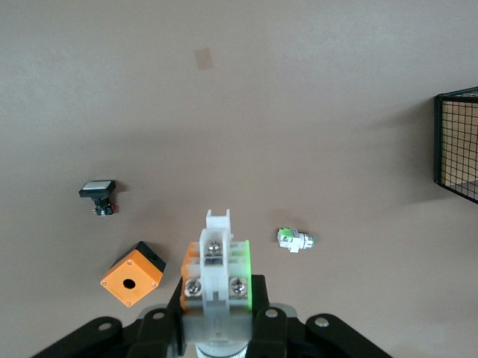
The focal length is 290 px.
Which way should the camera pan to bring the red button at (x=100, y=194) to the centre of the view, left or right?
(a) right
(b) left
b
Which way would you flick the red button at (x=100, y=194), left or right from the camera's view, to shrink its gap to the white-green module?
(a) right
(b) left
a
